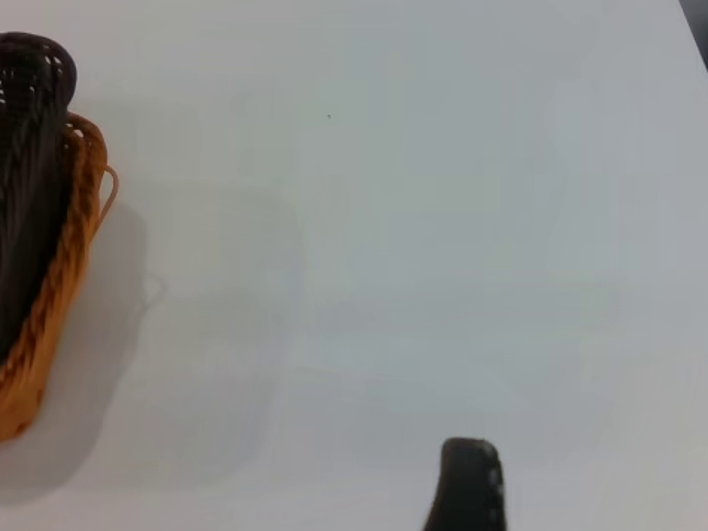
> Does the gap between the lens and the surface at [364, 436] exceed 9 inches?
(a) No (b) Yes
b
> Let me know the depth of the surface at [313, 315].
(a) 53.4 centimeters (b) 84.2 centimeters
a
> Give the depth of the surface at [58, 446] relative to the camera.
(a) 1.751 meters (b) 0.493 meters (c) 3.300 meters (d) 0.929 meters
b
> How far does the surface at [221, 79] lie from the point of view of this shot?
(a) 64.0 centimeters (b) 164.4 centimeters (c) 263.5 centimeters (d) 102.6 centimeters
a
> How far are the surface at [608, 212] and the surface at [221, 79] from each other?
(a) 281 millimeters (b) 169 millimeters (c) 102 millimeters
a
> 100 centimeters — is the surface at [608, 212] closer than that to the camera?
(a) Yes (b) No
a
